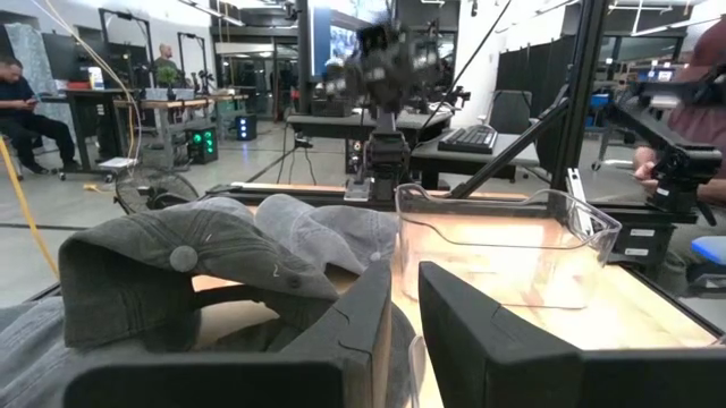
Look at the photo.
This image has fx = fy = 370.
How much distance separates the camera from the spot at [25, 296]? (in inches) 80.7 inches.
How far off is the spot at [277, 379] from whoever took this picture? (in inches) 1.4 inches.
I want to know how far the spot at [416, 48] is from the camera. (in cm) 53.7 centimetres.
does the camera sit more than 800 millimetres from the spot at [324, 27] Yes.
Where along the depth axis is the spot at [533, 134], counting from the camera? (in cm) 72.1 centimetres.
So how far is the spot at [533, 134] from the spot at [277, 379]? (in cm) 78.2 centimetres.
